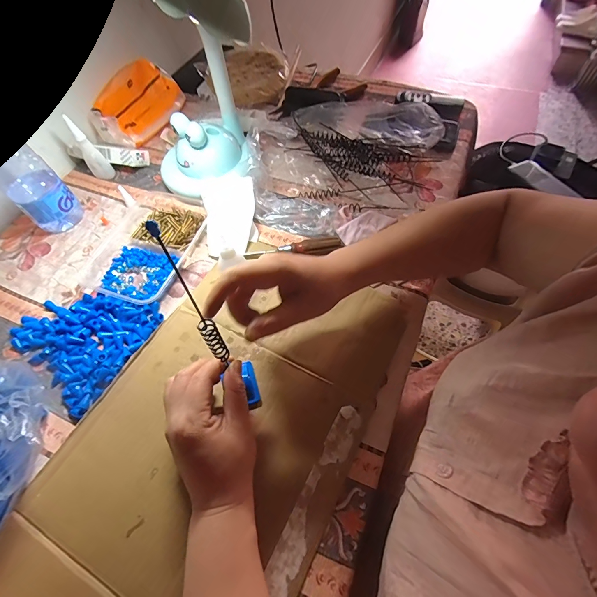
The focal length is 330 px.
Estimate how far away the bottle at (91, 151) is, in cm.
48.8
